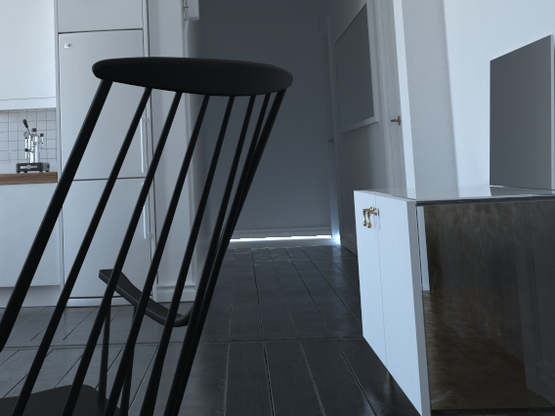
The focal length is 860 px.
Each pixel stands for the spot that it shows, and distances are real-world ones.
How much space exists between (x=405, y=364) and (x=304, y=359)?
119 cm

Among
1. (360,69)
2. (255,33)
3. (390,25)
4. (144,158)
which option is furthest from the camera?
(255,33)

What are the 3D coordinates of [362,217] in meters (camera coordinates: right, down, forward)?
(0.34, 0.03, 3.58)

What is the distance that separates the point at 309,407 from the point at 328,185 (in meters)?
7.12

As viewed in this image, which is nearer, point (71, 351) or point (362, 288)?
point (362, 288)

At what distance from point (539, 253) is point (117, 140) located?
14.0ft

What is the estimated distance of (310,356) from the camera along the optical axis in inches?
159

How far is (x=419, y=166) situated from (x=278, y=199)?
249 inches

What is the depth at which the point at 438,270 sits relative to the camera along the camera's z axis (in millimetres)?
7321

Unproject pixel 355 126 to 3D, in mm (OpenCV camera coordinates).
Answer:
(679, -716, 7624)

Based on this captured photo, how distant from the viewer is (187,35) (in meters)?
5.88

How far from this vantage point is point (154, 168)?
3.97 feet

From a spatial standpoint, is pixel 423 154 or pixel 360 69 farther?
pixel 360 69

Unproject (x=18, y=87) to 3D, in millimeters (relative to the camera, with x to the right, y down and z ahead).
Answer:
(-1831, -836, 5909)

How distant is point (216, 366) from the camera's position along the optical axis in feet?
12.7

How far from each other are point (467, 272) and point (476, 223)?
1.42 ft

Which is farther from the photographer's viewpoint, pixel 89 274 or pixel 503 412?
pixel 89 274

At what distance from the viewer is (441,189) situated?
2290mm

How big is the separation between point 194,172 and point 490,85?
3440 mm

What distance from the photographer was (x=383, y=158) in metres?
6.42

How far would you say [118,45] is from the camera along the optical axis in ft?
18.3

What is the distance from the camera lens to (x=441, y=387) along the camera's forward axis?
7777 millimetres

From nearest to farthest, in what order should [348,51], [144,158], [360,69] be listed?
[144,158], [360,69], [348,51]
